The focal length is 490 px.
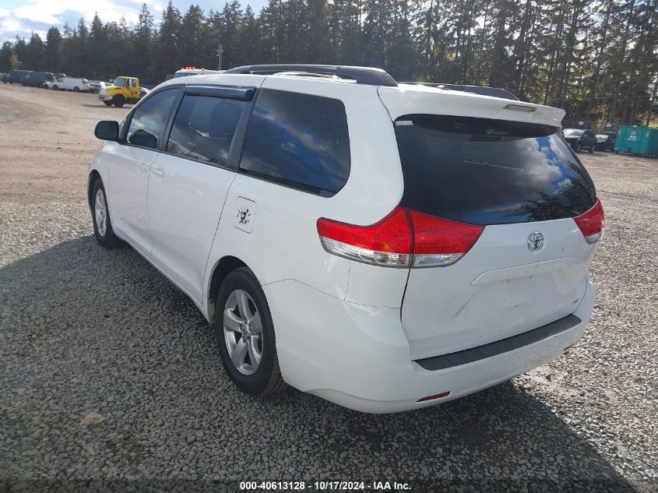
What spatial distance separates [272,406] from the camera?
2.91 m

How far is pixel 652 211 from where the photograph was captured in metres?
10.9

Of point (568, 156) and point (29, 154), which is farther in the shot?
point (29, 154)

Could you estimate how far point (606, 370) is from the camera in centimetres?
360

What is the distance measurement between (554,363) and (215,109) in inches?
122

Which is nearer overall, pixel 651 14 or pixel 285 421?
pixel 285 421

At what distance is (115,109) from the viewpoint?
35.4 meters

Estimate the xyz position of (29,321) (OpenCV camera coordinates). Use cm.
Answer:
(-228, 57, 370)

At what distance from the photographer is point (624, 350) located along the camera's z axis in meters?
3.91

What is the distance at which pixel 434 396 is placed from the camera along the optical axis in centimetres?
229

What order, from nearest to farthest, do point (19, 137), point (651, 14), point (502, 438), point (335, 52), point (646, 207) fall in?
point (502, 438)
point (646, 207)
point (19, 137)
point (651, 14)
point (335, 52)

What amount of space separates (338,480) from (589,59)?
61.6 m

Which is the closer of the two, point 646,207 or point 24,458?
point 24,458

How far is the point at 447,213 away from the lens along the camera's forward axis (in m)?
2.18

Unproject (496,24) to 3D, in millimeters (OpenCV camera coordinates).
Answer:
(19313, -25600, 56250)

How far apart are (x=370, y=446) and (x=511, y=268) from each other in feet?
3.97

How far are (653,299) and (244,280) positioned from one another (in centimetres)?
455

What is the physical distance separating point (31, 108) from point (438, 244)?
33.1m

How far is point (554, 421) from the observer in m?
2.96

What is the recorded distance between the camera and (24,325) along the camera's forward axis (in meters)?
3.64

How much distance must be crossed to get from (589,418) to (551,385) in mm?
360

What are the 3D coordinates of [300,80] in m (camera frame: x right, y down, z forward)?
(-0.16, -0.95, 2.80)

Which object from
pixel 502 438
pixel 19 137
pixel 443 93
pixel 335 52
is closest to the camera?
pixel 443 93
